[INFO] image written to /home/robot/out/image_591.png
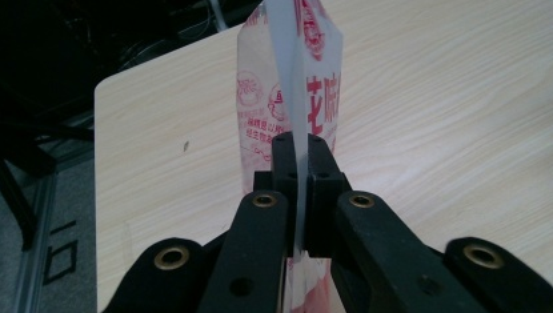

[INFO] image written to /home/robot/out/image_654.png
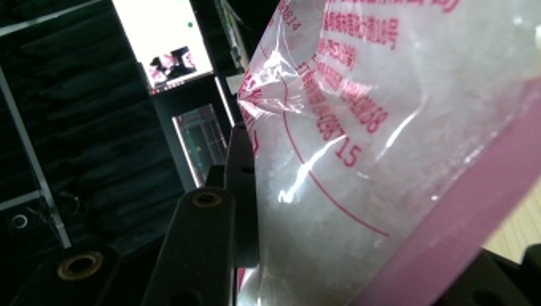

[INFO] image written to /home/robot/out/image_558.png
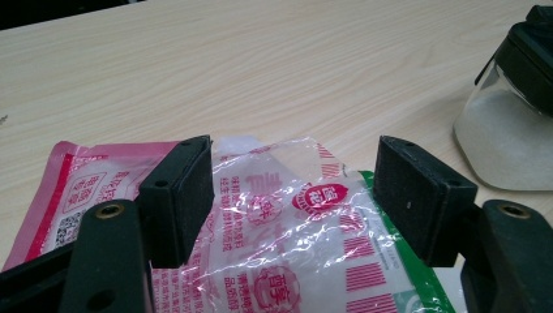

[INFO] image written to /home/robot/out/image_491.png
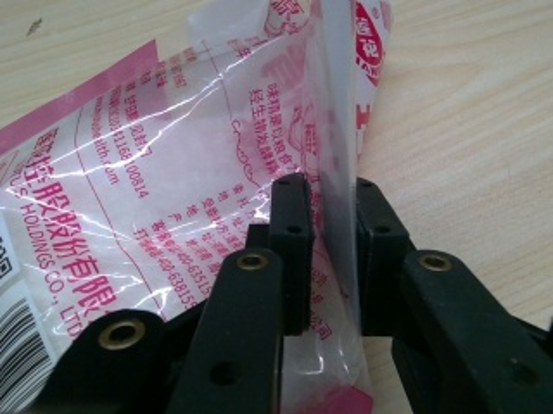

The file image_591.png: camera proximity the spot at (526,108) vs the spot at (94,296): the spot at (526,108)
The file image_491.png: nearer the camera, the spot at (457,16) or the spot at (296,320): the spot at (296,320)
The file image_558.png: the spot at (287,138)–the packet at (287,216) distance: 9.8 centimeters
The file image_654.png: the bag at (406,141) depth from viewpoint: 6.0 centimeters
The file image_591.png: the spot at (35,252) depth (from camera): 101.3 centimeters
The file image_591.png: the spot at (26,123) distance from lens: 112.6 centimeters
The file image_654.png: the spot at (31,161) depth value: 234.9 centimeters
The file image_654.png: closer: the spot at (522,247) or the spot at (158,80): the spot at (522,247)
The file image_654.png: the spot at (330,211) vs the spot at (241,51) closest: the spot at (330,211)
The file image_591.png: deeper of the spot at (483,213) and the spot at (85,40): the spot at (85,40)
